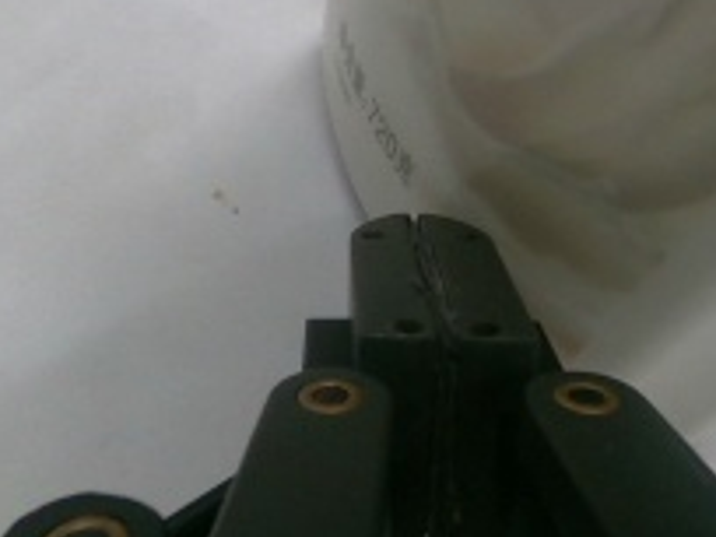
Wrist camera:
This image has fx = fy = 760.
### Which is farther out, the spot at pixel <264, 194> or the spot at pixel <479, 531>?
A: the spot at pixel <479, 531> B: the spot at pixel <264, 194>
B: the spot at pixel <264, 194>

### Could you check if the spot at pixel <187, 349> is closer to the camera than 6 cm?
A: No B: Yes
A: No

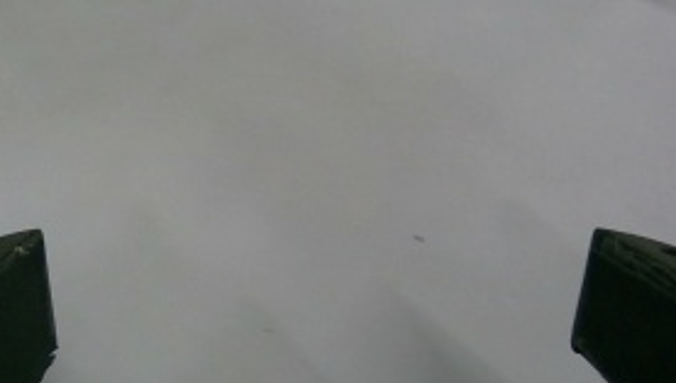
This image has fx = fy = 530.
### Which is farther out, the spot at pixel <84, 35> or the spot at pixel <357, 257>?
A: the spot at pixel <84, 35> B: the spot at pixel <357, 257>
A: the spot at pixel <84, 35>

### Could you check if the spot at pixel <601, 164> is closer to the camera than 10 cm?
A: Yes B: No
B: No

